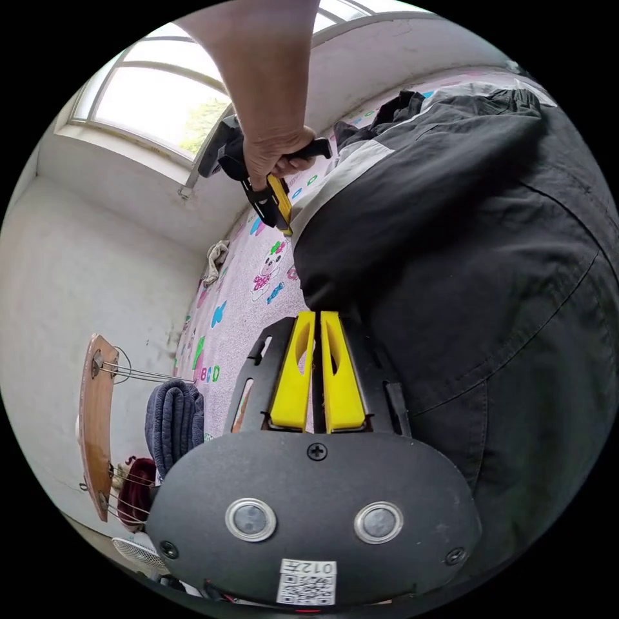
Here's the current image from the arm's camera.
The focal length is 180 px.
[INFO] the point at (178, 340) camera distance: 1138 millimetres.
[INFO] distance from the point at (226, 226) to the point at (178, 340): 945 millimetres.
[INFO] the point at (200, 367) depth estimate: 546 millimetres.
